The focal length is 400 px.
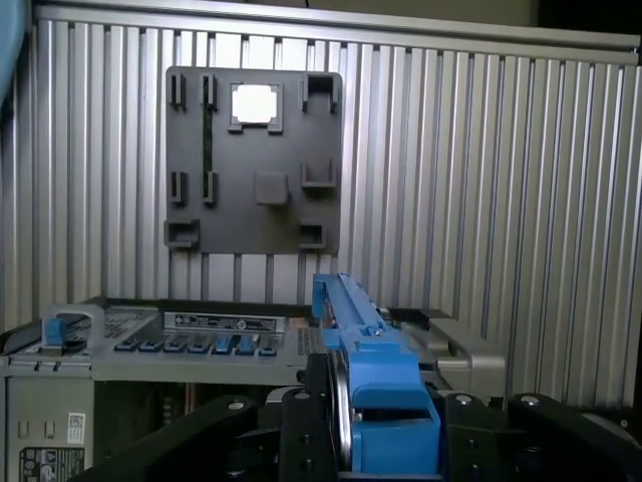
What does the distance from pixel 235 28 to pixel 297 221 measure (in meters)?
0.242

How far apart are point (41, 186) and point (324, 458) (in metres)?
0.508

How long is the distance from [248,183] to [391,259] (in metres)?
0.197

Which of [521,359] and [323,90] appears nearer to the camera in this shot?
[323,90]

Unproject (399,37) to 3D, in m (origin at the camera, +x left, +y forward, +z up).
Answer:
(-0.098, 0.487, 0.258)

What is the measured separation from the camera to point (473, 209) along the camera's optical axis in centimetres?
49.9

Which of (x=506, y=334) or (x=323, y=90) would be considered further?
(x=506, y=334)

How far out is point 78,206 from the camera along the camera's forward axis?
0.461 meters

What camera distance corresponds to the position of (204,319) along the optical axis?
0.463m

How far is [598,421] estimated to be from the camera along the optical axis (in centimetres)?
50.3

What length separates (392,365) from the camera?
0.117 meters

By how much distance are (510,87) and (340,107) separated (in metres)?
0.220

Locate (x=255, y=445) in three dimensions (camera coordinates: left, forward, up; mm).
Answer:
(18, 107, -54)

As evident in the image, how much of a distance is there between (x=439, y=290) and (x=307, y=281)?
0.167 m

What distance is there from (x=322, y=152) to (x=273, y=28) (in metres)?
0.161

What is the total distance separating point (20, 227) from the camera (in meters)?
0.457

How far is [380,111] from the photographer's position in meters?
0.488

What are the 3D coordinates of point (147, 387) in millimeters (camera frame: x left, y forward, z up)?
(189, 431, -153)

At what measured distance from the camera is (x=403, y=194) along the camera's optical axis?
1.617 ft

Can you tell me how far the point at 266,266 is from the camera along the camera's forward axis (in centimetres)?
48.1
